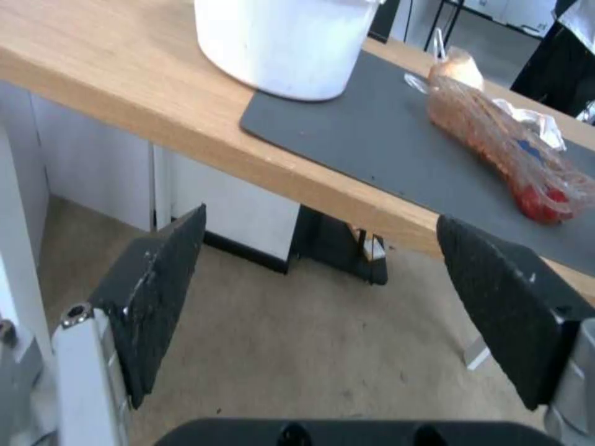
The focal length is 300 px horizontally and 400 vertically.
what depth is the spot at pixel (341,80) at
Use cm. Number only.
34.1
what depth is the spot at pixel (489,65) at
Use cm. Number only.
255.5
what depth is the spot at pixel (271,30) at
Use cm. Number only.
27.2
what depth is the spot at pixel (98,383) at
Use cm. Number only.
6.2
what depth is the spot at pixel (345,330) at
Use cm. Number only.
108.0
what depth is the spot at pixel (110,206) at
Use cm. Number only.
109.6
